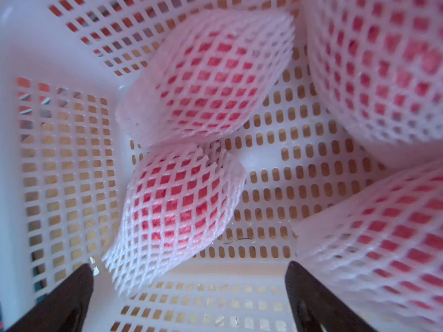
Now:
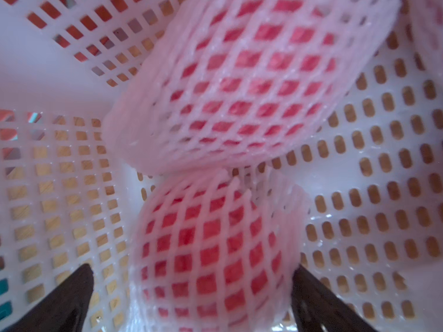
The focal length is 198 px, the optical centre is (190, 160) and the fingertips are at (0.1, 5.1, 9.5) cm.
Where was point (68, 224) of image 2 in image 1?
[77, 168]
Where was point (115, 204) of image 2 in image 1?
[111, 163]
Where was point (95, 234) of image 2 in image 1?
[95, 180]
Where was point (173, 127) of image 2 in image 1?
[162, 113]
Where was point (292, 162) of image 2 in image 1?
[239, 146]
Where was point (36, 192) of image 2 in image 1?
[58, 142]
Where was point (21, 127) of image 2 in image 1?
[52, 96]
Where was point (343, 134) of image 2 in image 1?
[273, 130]
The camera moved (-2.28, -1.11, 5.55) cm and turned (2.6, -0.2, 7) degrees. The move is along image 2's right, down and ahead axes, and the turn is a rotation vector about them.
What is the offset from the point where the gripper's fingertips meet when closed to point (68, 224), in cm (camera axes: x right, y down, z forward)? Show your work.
In image 1: (77, 168)
Lens distortion: small, but non-square pixels can throw off triangulation
Depth by eye ≈ 13.0 cm
Right of the camera ≈ -8.0 cm
Down from the camera ≈ 3.9 cm
From the fingertips = (right, down, depth) - fingertips = (-8.0, 3.9, 13.0) - (0.1, 5.1, 9.5) = (-8.1, -1.2, 3.5) cm
Would closing now pinch that exact spot? no
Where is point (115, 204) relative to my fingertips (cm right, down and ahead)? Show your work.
In image 1: (111, 163)
Lens distortion: small, but non-square pixels can throw off triangulation
Depth by eye ≈ 16.1 cm
Right of the camera ≈ -6.1 cm
Down from the camera ≈ 3.4 cm
From the fingertips = (right, down, depth) - fingertips = (-6.1, 3.4, 16.1) - (0.1, 5.1, 9.5) = (-6.2, -1.7, 6.6) cm
Would closing now pinch that exact spot? no
